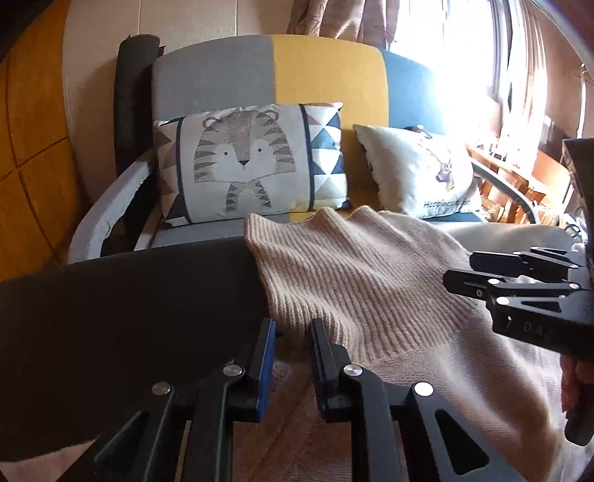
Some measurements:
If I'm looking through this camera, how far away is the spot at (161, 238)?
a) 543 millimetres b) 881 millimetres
a)
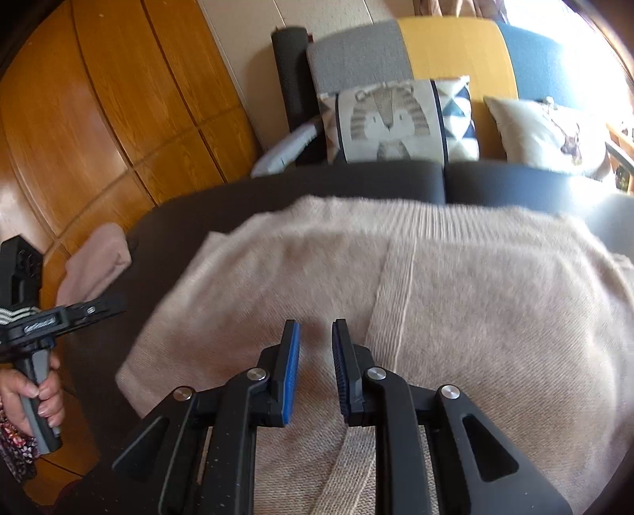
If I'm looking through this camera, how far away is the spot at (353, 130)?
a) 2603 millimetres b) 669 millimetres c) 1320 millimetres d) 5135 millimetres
b)
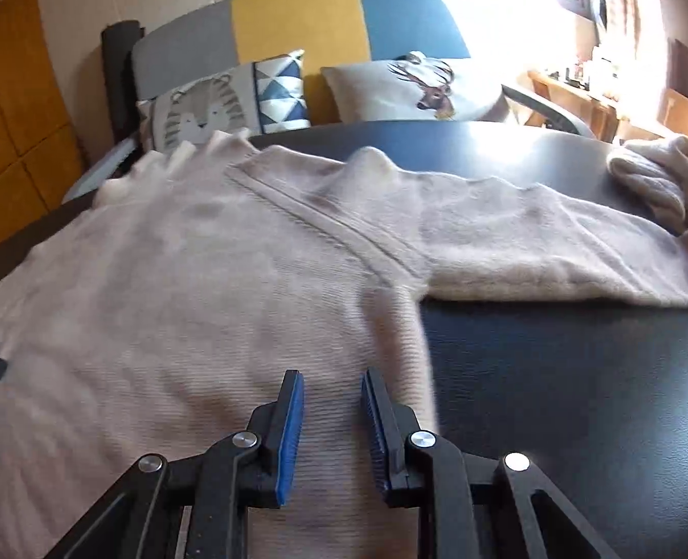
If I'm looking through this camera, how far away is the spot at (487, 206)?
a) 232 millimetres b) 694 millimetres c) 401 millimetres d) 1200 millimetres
a)
